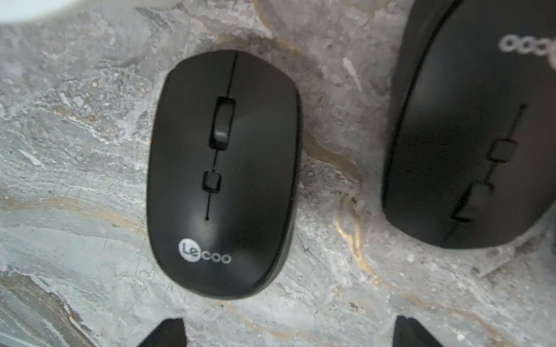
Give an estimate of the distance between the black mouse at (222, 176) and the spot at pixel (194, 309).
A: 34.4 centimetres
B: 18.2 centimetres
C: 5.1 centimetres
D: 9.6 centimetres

D

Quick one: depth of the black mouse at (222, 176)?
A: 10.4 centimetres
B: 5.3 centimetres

A

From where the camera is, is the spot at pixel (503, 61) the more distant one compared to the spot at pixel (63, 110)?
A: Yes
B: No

B

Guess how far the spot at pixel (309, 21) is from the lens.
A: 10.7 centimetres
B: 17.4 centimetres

A

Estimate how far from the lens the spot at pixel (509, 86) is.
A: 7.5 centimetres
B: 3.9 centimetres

A

